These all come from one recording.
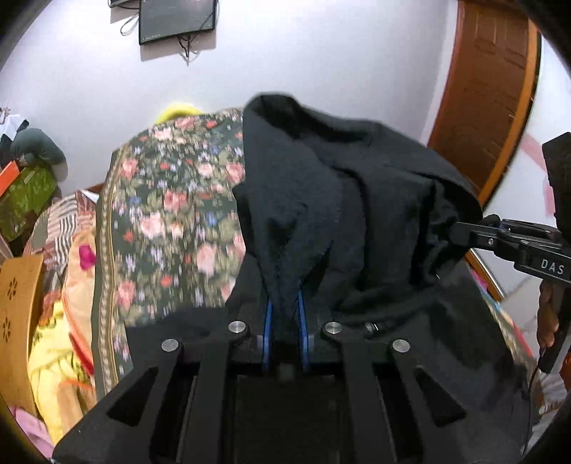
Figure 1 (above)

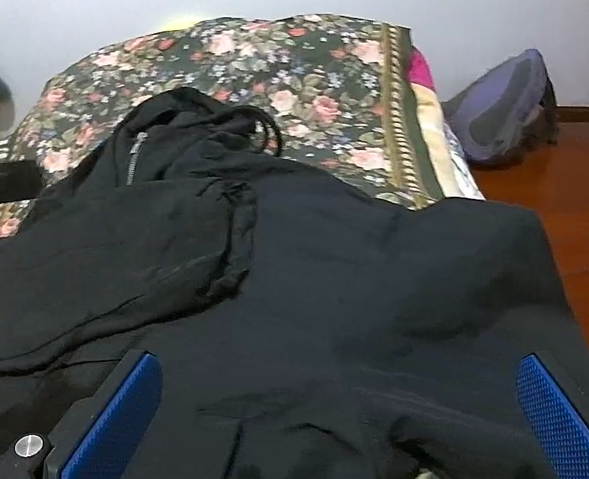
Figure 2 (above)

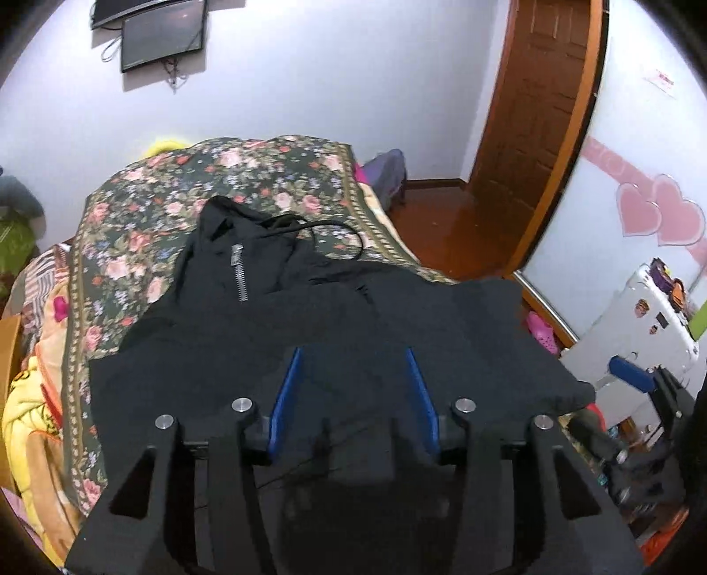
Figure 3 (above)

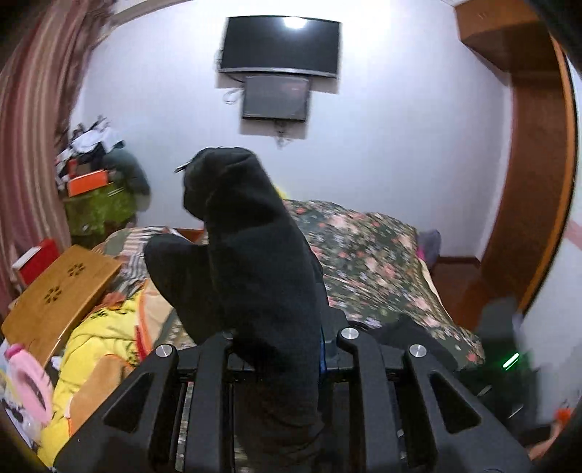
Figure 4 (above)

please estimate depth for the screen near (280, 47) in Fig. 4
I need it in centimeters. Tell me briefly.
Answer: About 96.3 centimetres from the camera.
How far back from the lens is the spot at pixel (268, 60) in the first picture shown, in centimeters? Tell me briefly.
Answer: Approximately 95.4 centimetres.
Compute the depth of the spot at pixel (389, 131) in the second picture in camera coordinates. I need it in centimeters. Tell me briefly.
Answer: Somewhere near 62.6 centimetres.
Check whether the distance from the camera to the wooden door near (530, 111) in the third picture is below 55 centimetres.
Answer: no
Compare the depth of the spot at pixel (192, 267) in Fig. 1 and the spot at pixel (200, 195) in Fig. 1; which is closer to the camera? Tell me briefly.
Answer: The spot at pixel (192, 267) in Fig. 1, it seems.
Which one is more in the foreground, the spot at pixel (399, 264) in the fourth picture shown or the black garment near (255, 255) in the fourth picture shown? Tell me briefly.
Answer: The black garment near (255, 255) in the fourth picture shown, it seems.
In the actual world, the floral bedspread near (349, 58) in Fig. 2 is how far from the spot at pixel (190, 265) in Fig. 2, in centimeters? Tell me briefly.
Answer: 55.2 centimetres
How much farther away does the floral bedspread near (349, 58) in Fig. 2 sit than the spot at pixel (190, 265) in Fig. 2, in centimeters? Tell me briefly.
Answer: 41.5 centimetres, approximately.
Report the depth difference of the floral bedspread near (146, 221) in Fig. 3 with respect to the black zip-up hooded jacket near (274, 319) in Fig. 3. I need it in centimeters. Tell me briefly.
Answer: By about 15.0 centimetres.
